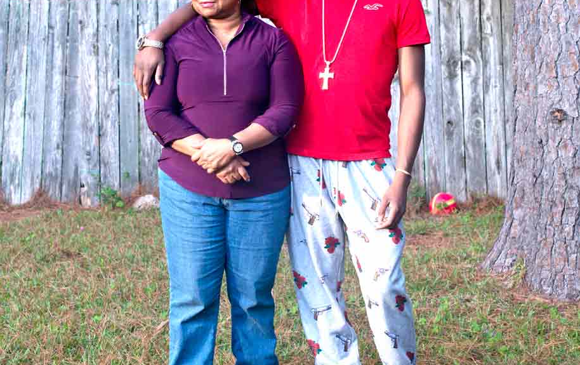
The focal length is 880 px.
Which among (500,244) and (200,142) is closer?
(200,142)

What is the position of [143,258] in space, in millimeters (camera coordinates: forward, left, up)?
(5836, 971, -503)

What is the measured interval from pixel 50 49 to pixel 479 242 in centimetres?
431

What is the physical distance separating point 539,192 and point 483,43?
3.11 metres

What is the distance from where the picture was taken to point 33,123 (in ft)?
26.3

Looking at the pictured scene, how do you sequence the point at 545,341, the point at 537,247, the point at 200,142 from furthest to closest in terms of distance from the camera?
1. the point at 537,247
2. the point at 545,341
3. the point at 200,142

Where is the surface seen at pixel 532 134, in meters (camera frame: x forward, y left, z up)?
(5.02, -1.38, 0.28)

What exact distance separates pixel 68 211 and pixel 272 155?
16.4 ft

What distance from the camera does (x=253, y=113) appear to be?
3.07 metres

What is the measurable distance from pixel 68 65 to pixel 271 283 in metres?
5.35

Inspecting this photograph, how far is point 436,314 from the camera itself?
459cm

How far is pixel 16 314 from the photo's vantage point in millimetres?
4558

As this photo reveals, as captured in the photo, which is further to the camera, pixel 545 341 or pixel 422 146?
pixel 422 146

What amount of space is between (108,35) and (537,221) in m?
4.61

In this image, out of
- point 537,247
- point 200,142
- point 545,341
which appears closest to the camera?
point 200,142

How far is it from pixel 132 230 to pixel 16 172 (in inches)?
72.1

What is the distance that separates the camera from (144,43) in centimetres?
313

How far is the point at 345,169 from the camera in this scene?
3141 millimetres

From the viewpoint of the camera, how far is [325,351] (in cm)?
327

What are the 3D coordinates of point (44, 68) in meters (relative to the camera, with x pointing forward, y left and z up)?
(8.04, 2.26, 1.05)

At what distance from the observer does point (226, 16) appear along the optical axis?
3117 millimetres

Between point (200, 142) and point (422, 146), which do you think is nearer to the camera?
point (200, 142)

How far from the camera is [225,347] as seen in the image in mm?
4123
